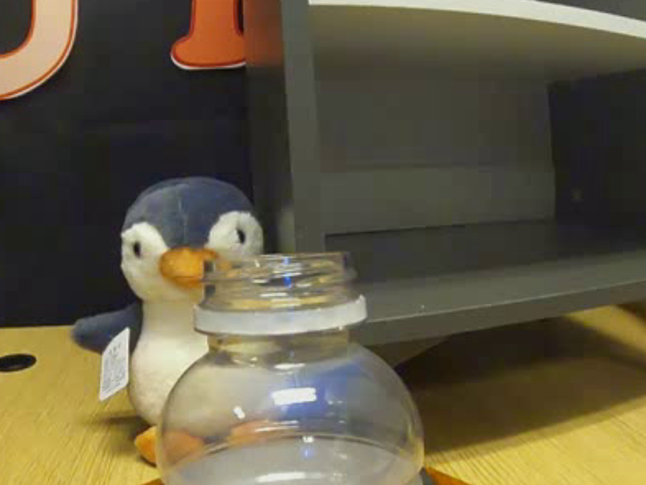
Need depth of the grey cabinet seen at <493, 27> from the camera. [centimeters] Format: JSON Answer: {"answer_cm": 26.0}
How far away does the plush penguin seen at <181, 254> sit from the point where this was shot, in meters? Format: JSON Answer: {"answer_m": 0.278}
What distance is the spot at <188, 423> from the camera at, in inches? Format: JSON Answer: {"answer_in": 4.3}
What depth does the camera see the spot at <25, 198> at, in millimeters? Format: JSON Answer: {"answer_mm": 619}
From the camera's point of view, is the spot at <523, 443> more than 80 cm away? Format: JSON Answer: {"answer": false}
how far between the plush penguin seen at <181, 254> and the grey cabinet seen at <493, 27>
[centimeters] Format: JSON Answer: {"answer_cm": 22.1}
